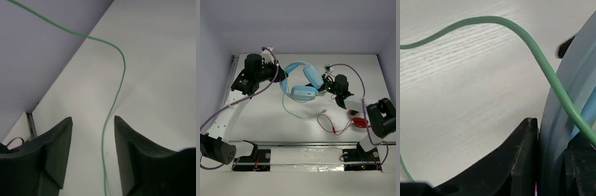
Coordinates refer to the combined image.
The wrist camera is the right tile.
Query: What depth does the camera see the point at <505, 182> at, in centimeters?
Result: Maybe 8.0 centimeters.
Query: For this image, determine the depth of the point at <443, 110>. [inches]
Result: About 17.2 inches.
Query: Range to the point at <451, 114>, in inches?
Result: Around 17.2 inches.
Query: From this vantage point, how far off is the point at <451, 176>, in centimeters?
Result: It's roughly 42.4 centimeters from the lens.
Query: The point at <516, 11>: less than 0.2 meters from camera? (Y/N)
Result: N
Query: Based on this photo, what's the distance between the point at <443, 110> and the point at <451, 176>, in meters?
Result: It comes to 0.081 meters.
